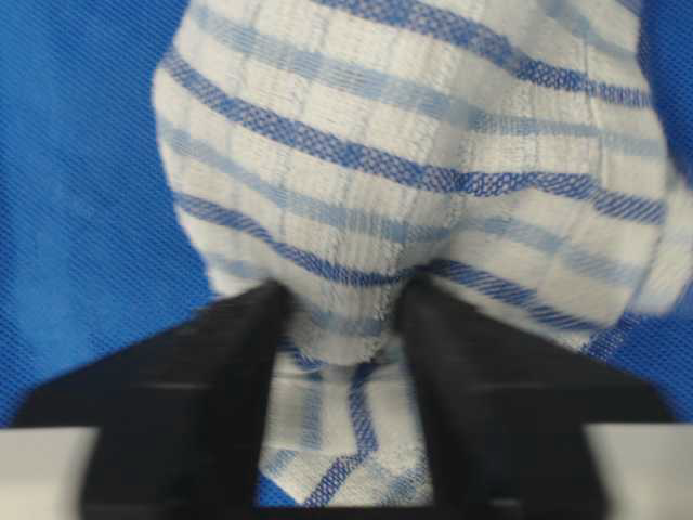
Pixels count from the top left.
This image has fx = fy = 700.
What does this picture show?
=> A close-up of a white cloth with blue stripes held between two dark, blurry gripper fingers over a blue woven surface.
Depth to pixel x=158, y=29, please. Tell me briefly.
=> Estimated at 7.1 inches.
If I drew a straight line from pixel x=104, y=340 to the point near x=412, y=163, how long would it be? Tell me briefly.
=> 4.0 inches
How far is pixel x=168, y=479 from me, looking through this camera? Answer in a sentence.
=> It's 3.1 inches away.
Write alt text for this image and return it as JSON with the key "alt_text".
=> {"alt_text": "White cloth with light and dark blue stripes between two dark gripper fingers, with blue fabric behind it"}
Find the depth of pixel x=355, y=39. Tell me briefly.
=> Around 4.7 inches.
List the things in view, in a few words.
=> striped cloth, gripper fingers, blue fabric surface
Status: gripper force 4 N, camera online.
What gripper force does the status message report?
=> The reported gripper force is 4 N.
